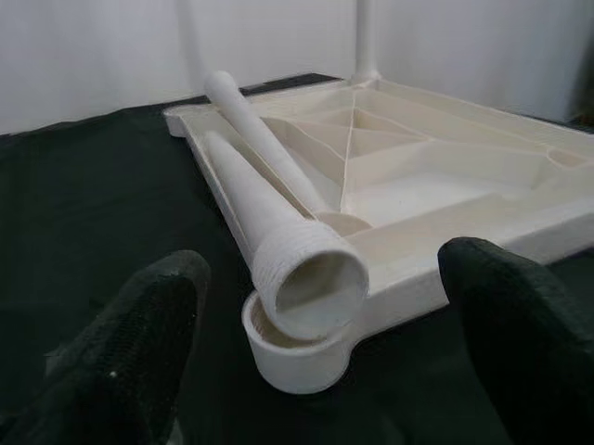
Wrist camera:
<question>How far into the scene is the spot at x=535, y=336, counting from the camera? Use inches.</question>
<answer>2.5 in.</answer>
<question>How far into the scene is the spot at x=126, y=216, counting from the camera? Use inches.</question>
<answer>14.8 in.</answer>
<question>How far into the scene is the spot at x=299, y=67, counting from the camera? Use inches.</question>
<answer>35.0 in.</answer>
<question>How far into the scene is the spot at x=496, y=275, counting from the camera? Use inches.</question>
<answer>3.0 in.</answer>
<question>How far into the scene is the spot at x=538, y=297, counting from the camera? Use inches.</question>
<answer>2.6 in.</answer>
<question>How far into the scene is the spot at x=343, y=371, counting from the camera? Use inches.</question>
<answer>7.1 in.</answer>
